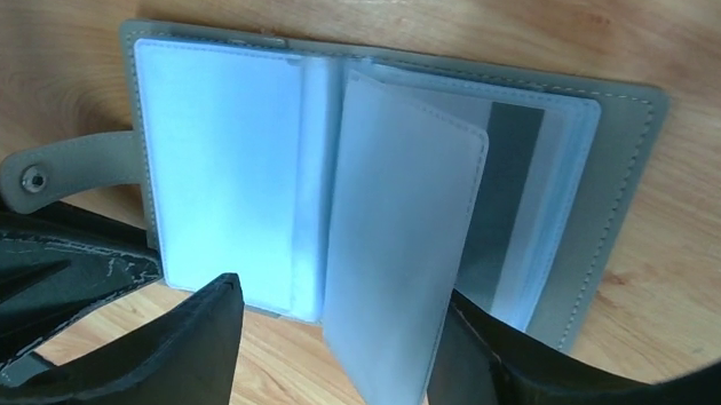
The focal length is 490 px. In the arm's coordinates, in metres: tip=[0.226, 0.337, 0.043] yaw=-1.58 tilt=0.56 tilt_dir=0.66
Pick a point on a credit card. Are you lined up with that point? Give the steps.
Credit card: pixel (514, 201)
Spot straight below the gripper: (328, 261)
Offset right in the picture ≈ 0.054 m
Offset up in the picture ≈ 0.027 m
Picture right, in the arm's axes = (cos(yaw), sin(yaw)) = (cos(-1.58), sin(-1.58)) = (-0.009, -1.000)
Picture up, in the arm's axes = (-sin(yaw), cos(yaw)) = (1.000, -0.009)
Move = offset right × picture right + offset up × picture up = 0.054 × (-0.009, -1.000) + 0.027 × (1.000, -0.009) = (0.027, -0.054) m
Target = tip + move = (0.226, 0.337) + (0.027, -0.054) = (0.253, 0.283) m
Length of the move = √(0.027² + (-0.054)²) = 0.060 m
Lined up (within 0.02 m)? 0.060 ≥ 0.02, so no
